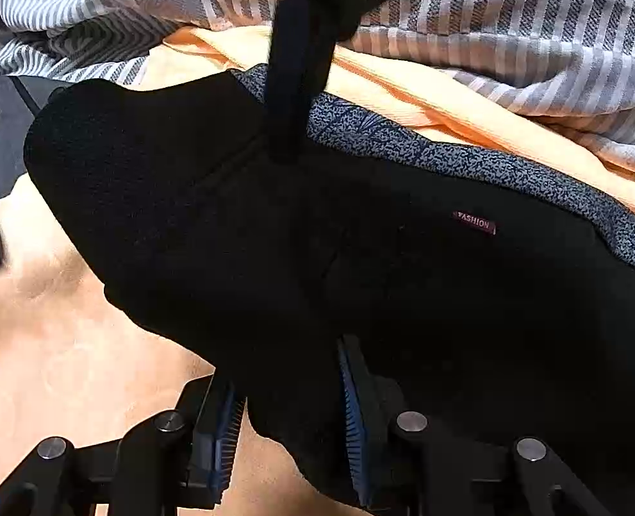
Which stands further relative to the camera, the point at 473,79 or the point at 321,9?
the point at 473,79

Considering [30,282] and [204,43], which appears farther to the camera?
[204,43]

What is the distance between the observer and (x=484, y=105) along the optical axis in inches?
8.32

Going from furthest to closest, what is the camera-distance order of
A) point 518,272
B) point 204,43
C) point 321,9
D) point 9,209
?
point 204,43, point 9,209, point 518,272, point 321,9

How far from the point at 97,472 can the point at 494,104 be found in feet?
0.830

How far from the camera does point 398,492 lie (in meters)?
0.065

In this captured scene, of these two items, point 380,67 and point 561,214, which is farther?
point 380,67

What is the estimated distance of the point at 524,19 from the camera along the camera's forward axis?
171mm

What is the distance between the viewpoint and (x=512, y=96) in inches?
8.18

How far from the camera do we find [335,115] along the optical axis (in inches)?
7.49

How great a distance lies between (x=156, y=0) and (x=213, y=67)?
7.0 cm

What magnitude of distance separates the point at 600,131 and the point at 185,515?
1.021 ft

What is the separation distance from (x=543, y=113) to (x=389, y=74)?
0.099 metres

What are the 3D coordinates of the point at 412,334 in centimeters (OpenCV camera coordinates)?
(3.2, 2.5, 12.7)

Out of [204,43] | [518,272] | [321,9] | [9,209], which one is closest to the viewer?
[321,9]

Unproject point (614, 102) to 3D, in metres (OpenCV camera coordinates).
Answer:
(0.179, -0.089, 0.173)

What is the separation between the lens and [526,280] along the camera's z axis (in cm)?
12.5

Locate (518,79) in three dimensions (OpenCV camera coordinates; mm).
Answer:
(125, -107, 202)

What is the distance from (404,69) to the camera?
0.222 m

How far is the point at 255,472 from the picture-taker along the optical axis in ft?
0.466

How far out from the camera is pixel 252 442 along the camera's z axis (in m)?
0.148

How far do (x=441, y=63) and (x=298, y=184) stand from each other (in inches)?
5.87
